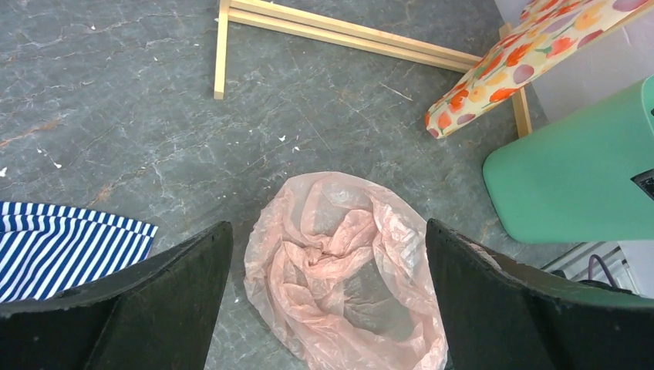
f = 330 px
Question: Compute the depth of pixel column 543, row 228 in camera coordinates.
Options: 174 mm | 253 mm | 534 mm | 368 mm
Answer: 534 mm

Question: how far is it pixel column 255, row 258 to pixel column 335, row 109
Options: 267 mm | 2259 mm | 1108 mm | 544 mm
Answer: 267 mm

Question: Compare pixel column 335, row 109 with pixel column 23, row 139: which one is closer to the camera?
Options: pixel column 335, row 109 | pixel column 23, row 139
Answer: pixel column 23, row 139

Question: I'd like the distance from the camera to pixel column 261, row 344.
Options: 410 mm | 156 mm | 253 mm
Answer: 410 mm

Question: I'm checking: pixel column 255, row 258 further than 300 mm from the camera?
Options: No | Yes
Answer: Yes

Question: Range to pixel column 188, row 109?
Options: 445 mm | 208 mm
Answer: 445 mm

